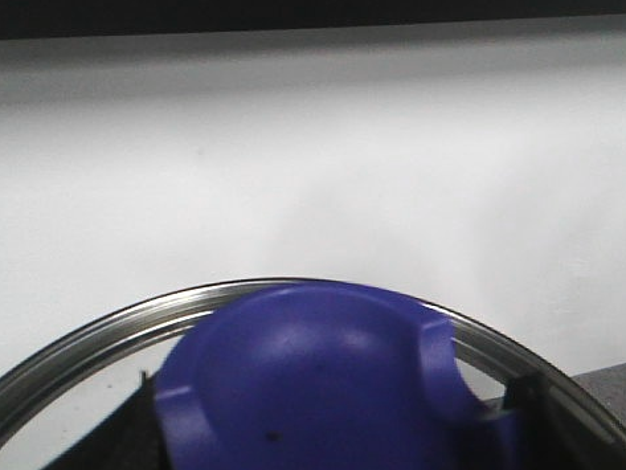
> Is distance camera to the surface at (380, 338) smaller than 0.21 metres?
yes
> What's the range from the camera to the surface at (123, 253)? Answer in metres.
0.346
> Ranking the surface at (556, 264) and the surface at (516, 64) by distance from the camera, which comes out farther?
surface at (556, 264)
> Which sits in front relative to the camera, the surface at (221, 57) or the surface at (520, 186)?
surface at (221, 57)
> Give the depth of the surface at (123, 364) relative to the camera. Answer in metres.
0.379
> What is the direct line distance between the surface at (123, 364) and the surface at (556, 264)? Answer in metres.
0.295
